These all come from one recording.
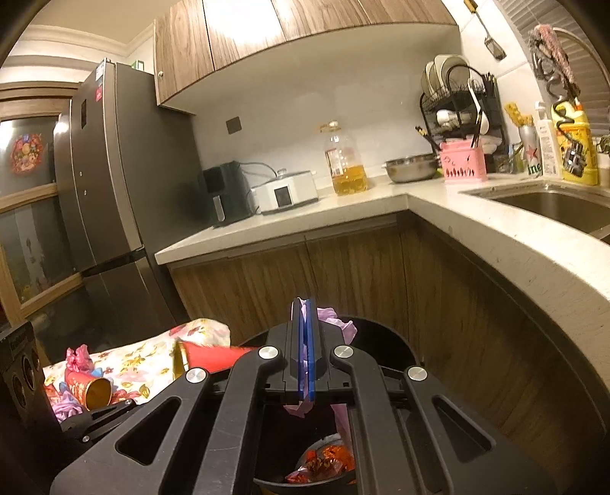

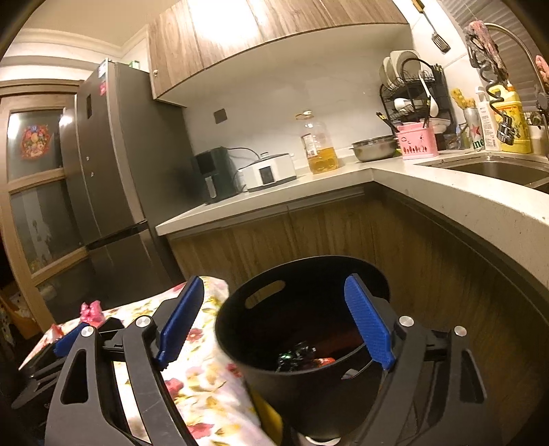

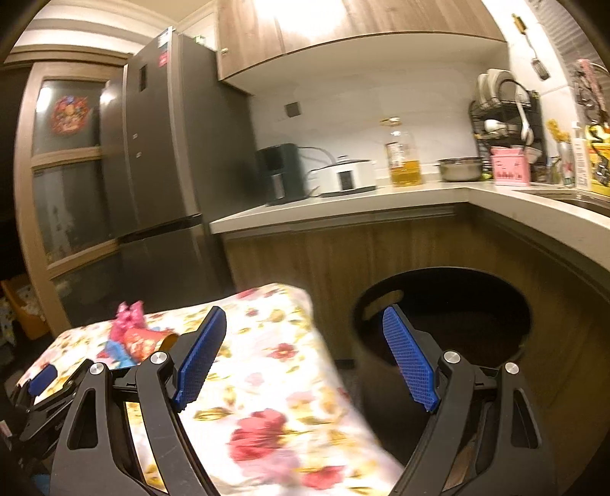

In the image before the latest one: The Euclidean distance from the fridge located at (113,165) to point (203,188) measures 544 mm.
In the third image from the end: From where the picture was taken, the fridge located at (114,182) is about 682 mm away.
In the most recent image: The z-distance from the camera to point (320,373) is 273 mm.
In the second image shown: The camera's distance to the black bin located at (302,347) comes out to 355 mm.
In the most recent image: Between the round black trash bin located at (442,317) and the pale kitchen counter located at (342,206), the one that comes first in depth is the round black trash bin.
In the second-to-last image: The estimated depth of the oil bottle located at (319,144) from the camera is 1032 mm.
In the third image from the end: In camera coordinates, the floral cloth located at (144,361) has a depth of 402 mm.
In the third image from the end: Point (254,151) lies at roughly 1246 mm from the camera.
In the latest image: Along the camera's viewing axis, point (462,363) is 63 mm out.
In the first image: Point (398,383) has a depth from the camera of 70 mm.
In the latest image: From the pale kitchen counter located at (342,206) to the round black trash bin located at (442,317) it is 528 mm.
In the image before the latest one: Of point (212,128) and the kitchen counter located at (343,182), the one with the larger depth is point (212,128).
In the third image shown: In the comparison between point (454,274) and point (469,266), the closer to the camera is point (454,274).
